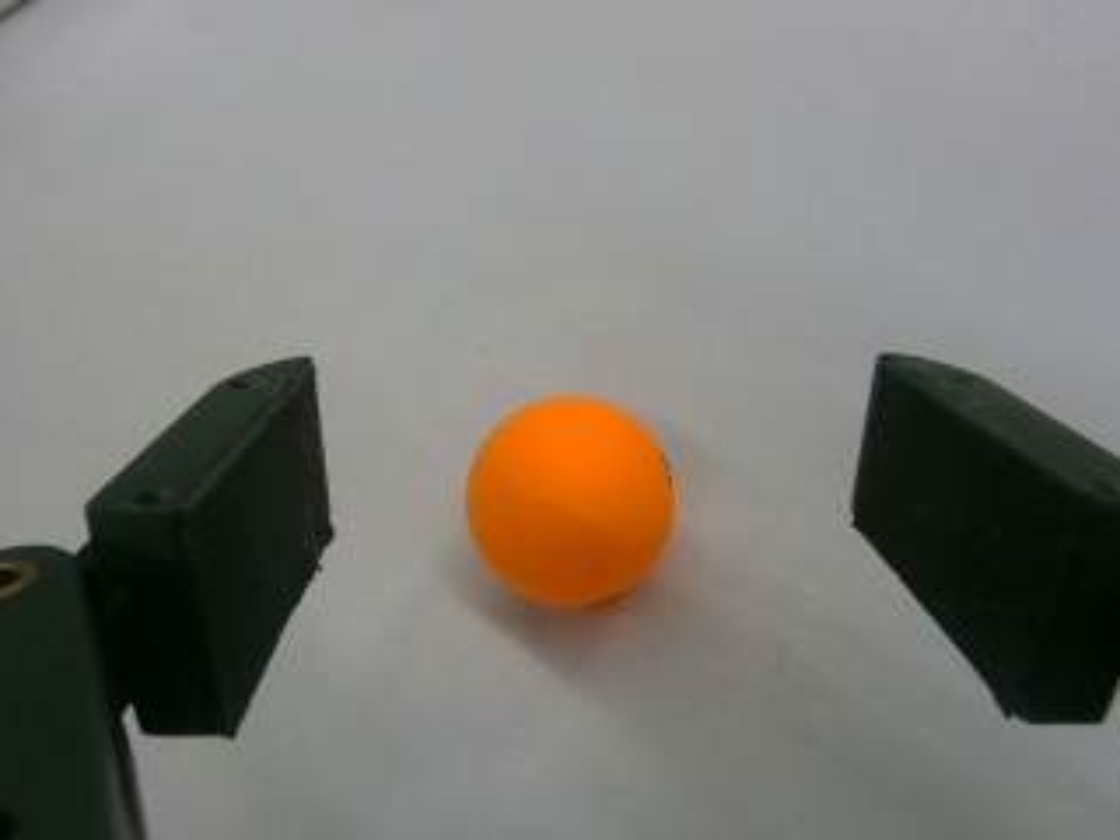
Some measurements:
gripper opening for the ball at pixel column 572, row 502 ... 3.8 cm
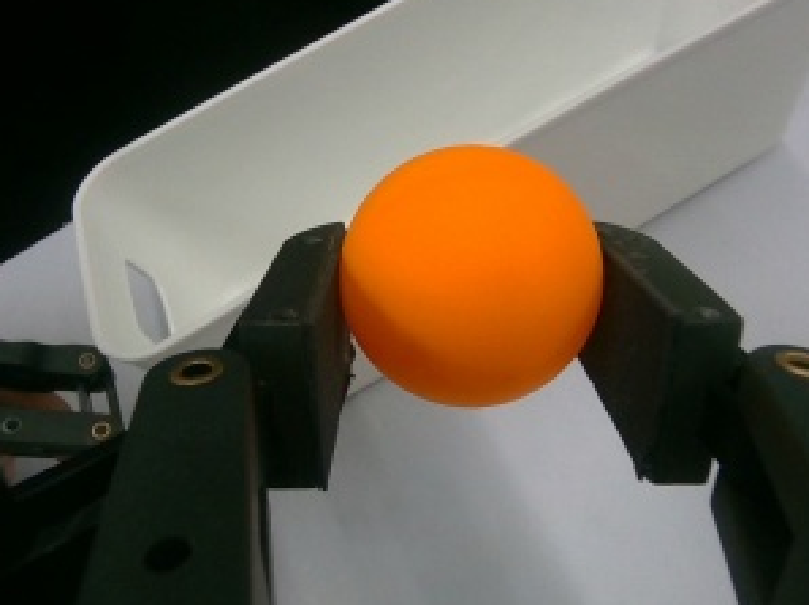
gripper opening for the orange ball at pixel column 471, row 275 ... 4.2 cm
